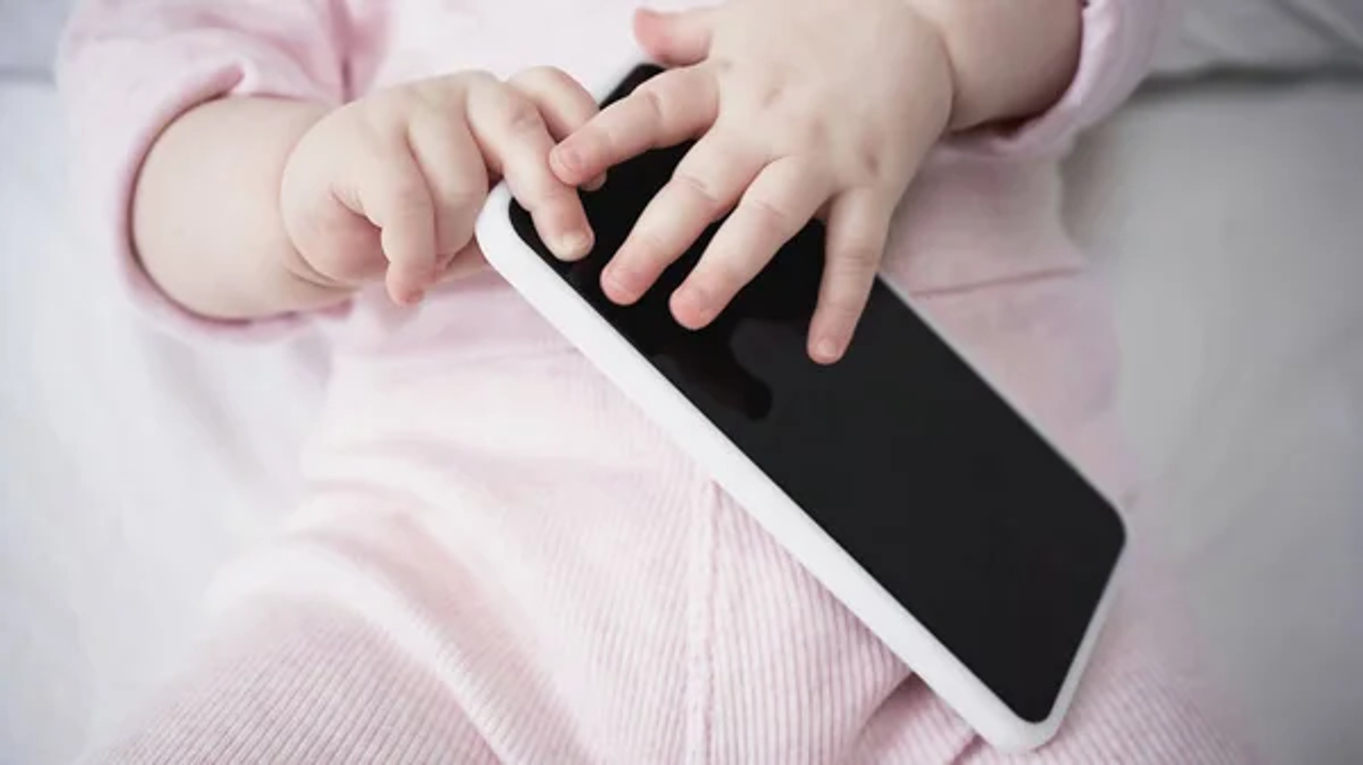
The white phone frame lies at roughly 372 mm from the camera.
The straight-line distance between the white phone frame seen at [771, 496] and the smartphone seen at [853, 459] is 23 mm.
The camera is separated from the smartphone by 386 mm.
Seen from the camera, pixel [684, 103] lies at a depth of 382 mm.
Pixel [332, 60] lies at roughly 469 mm from the camera.
